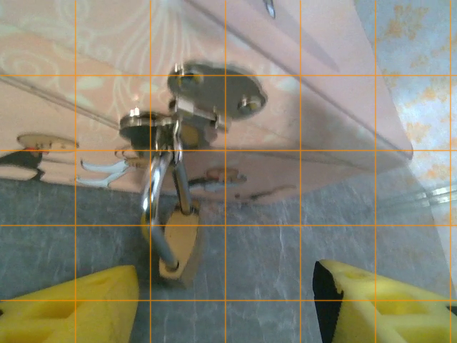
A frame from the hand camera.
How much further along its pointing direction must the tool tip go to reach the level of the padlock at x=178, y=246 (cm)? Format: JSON {"result_cm": 0.8}
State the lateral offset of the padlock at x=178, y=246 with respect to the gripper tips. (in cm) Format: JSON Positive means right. {"right_cm": -1.8}
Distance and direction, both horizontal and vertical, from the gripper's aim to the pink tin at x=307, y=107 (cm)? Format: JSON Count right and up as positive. {"right_cm": 1.9, "up_cm": 5.6}
